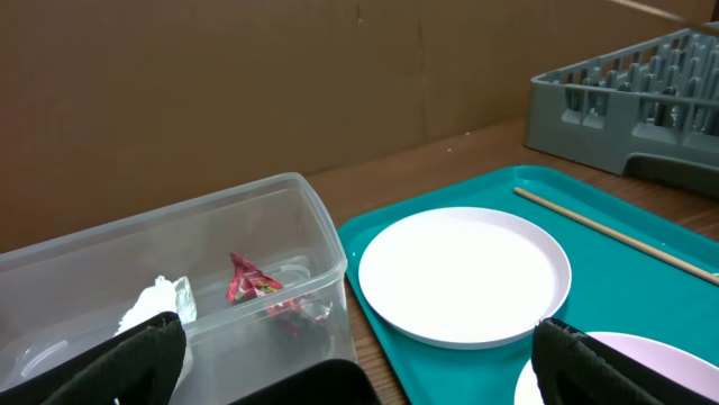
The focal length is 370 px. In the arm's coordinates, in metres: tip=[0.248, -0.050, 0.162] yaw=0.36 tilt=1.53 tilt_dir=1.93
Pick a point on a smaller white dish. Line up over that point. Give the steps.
Smaller white dish: at (675, 363)
Going straight down, the gripper lands: below the image
Error right in the image ≈ 0.157 m
Error up in the image ≈ 0.065 m
Image right, in the arm's axes = (cos(yaw), sin(yaw)) = (cos(0.36), sin(0.36)) = (0.936, 0.352)
Image up, in the arm's axes = (-sin(yaw), cos(yaw)) = (-0.352, 0.936)
Move = error right × image right + error up × image up = 0.157 × (0.936, 0.352) + 0.065 × (-0.352, 0.936) = (0.124, 0.116) m
Goal = tip + move = (0.248, -0.050) + (0.124, 0.116) = (0.372, 0.066) m
Length of the move = √(0.124² + 0.116²) = 0.170 m
Lined up before the move (within 0.02 m)? 0.170 ≥ 0.02, so no
